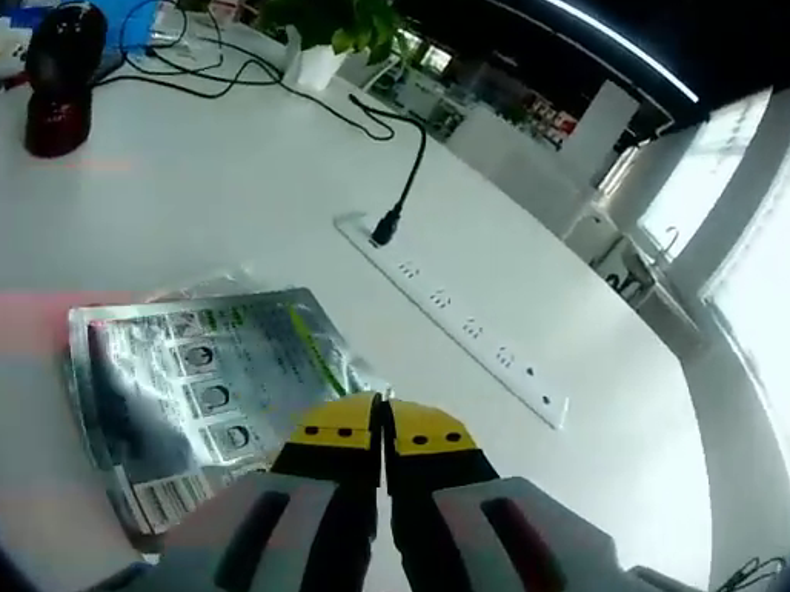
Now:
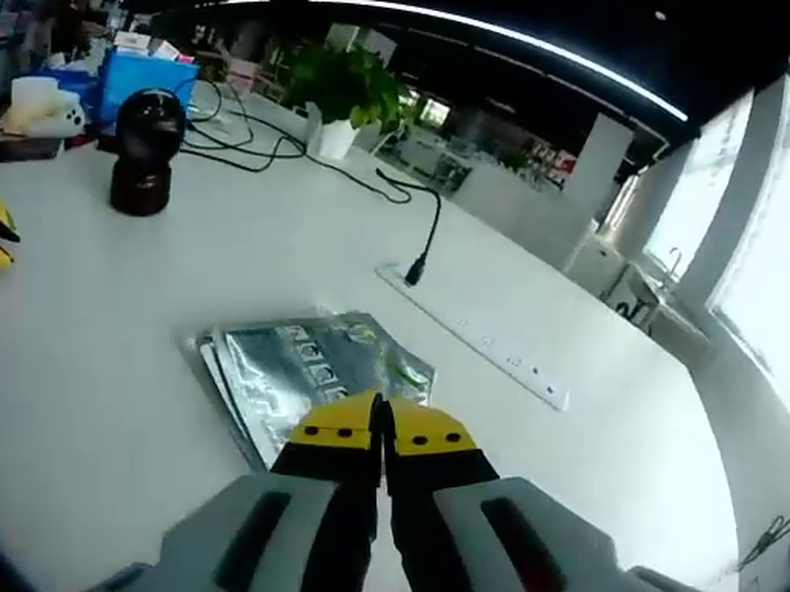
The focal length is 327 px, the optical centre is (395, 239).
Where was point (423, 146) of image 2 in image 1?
[421, 90]
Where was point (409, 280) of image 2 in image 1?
[377, 239]
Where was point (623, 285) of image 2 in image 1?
[615, 256]
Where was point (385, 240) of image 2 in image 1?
[354, 184]
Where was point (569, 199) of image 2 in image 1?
[566, 160]
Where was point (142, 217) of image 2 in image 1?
[55, 158]
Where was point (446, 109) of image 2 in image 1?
[448, 57]
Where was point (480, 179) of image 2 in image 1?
[476, 126]
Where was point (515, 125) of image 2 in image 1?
[518, 81]
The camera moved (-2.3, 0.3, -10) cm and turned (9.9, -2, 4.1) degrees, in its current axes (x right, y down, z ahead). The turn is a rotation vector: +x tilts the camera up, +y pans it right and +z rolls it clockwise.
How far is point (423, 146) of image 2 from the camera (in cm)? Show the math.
In image 1: (421, 90)
Lens distortion: too large to triangulate
Depth by eye ~ 423.5 cm
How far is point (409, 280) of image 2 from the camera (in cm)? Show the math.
In image 1: (377, 239)
Lens distortion: small
Without the rotation = (377, 239) rotated by (-9.9, 2, -4.1) degrees = (390, 297)
Shift in x = 390 - 409 = -19 px
Pixels from centre = 390 - 395 = -5 px
Depth = (focal length * move right - pixels from centre * move ahead) / shift = (327 * (-2.3) - (-5) * (-10)) / (-19) = (-752.1 - 50) / (-19) = -802.1 / (-19) = 42.2 cm
